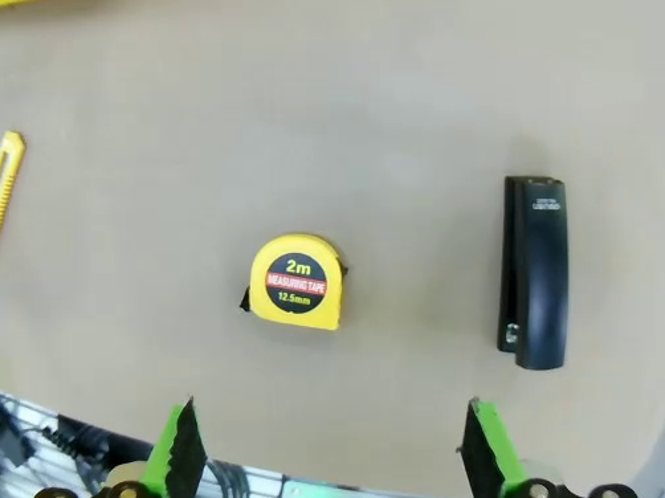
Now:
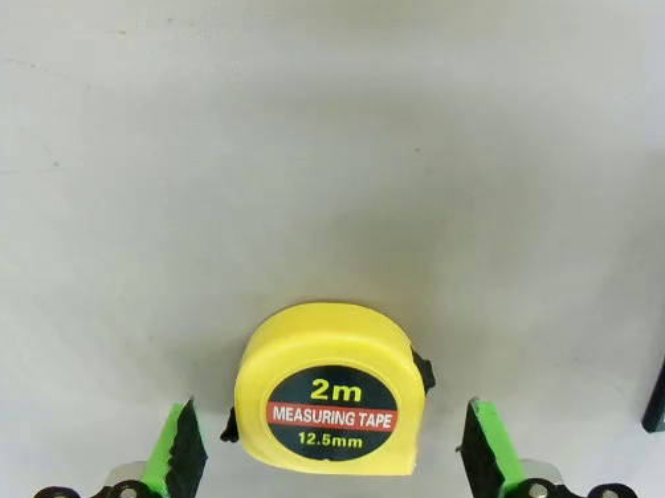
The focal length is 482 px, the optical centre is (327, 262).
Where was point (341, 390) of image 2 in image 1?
[300, 267]
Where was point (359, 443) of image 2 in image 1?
[308, 301]
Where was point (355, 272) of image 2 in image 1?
[314, 220]
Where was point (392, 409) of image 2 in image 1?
[324, 281]
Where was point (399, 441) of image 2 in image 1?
[328, 303]
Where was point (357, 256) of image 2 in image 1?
[315, 212]
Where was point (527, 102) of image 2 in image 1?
[392, 145]
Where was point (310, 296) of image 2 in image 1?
[293, 231]
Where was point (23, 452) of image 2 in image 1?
[109, 335]
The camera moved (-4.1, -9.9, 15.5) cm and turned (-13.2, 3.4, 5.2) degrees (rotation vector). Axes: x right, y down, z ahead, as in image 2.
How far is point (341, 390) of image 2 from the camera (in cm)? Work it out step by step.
Same point in image 1: (300, 267)
Lens distortion: small
Corrected for the turn = (300, 267) rotated by (13.2, -3.4, -5.2) degrees = (266, 158)
Shift in y = 158 − 390 = -232 px
Pixels from centre = 158 − 262 = -104 px
Depth = (focal length × move down − pixels from centre × move ahead) ÷ shift = (482 × (-9.9) − (-104) × 15.5) ÷ (-232) = (-4771.8 − (-1612)) ÷ (-232) = -3159.8 ÷ (-232) = 13.6 cm
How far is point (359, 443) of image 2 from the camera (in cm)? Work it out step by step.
Same point in image 1: (308, 301)
Lens distortion: too large to triangulate
Depth by eye ≈ 14.3 cm
